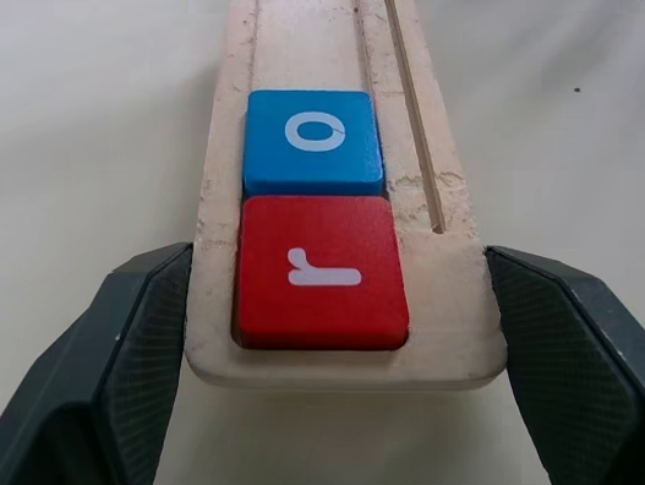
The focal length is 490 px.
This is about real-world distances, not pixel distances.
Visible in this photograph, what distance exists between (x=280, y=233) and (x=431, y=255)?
3.1 centimetres

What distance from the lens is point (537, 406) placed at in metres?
0.08

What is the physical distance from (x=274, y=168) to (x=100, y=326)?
4.9cm

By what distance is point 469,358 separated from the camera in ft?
0.28

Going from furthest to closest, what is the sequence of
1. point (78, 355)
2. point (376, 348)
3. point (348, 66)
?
point (348, 66) → point (376, 348) → point (78, 355)

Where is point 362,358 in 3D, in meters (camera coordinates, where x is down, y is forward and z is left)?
(0.020, 0.083, -0.007)

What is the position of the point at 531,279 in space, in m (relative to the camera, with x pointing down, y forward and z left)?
(0.006, 0.078, -0.034)

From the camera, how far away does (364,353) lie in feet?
0.27

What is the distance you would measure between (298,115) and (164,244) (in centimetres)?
4.2

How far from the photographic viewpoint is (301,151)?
10.3 cm

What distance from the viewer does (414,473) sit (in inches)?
3.27

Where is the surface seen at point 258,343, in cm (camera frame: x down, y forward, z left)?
(1.7, 8.1, 1.1)

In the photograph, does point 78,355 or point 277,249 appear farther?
point 277,249

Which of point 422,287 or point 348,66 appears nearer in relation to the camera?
point 422,287

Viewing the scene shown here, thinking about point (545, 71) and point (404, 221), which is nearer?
point (404, 221)

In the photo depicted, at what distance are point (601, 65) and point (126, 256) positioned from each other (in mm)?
170

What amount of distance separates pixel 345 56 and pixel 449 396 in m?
0.10

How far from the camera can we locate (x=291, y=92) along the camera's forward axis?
4.54 inches

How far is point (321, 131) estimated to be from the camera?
0.11 meters

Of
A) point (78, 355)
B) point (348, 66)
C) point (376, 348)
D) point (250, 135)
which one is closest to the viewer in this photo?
point (78, 355)

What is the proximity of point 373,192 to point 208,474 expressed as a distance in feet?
0.20

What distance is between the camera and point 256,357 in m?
0.08

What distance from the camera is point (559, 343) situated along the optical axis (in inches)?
2.80
